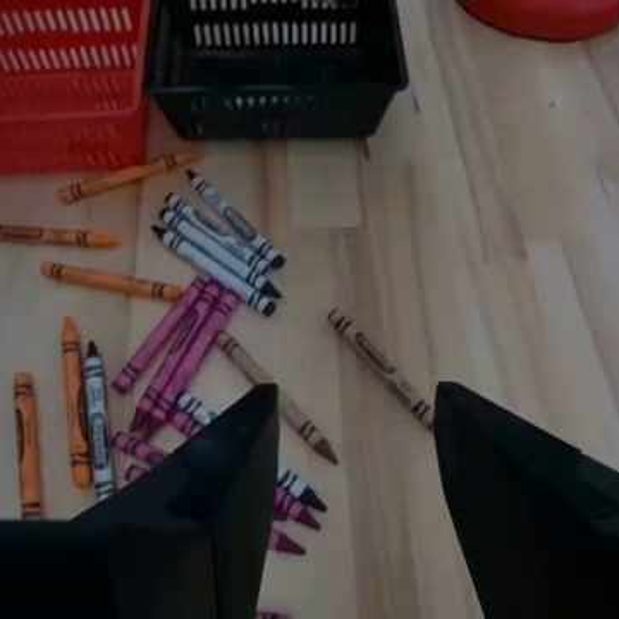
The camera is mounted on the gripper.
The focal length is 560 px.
The black basket seen at <284, 69>: how far above or below the gripper axis, as the wrist camera sees it? Roughly is fine. Say it as you would aloud.
eight centimetres up
How far should the end effector advance along its axis to be level with the black basket seen at <284, 69>? Roughly is fine. Say it as you would aloud.
thirty-four centimetres
What distance along the pointing axis separates the jaws from the brown crayon seen at <387, 370>? Roughly is fine. Say it as you would aloud.
seventeen centimetres
